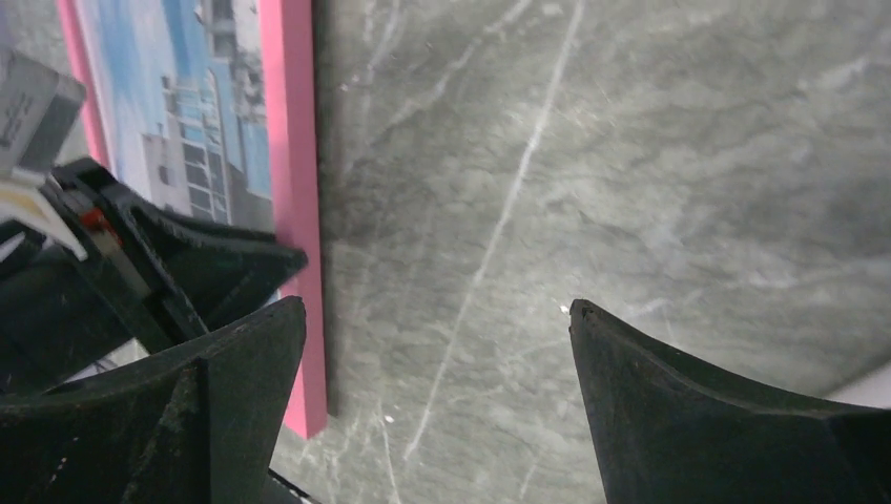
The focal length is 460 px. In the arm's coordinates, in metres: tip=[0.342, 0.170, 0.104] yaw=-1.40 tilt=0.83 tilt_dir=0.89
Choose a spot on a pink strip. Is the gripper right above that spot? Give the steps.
Pink strip: at (292, 168)
Where the gripper would land: (554, 244)
Offset right in the picture ≈ -0.167 m
Offset up in the picture ≈ 0.029 m
Picture right, in the arm's axes = (cos(yaw), sin(yaw)) = (cos(-1.40), sin(-1.40)) = (0.170, -0.985)
Picture up, in the arm's axes = (-sin(yaw), cos(yaw)) = (0.985, 0.170)
Move = offset right · picture right + offset up · picture up = -0.167 · (0.170, -0.985) + 0.029 · (0.985, 0.170) = (0.000, 0.169) m
Target = tip + move = (0.342, 0.170) + (0.000, 0.169) = (0.342, 0.339) m
Length of the move = √(0.000² + 0.169²) = 0.169 m
Lined up (within 0.02 m)? 0.169 ≥ 0.02, so no
